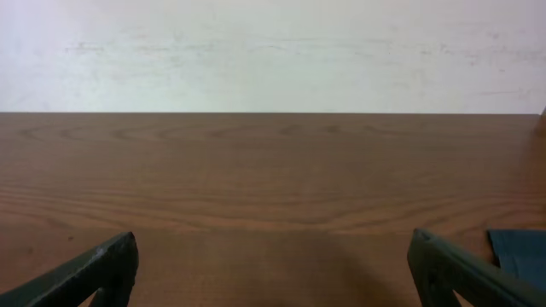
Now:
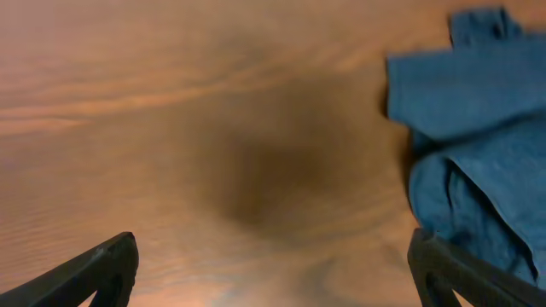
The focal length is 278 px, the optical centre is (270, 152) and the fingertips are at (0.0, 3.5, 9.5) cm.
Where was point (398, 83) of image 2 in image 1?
[507, 252]
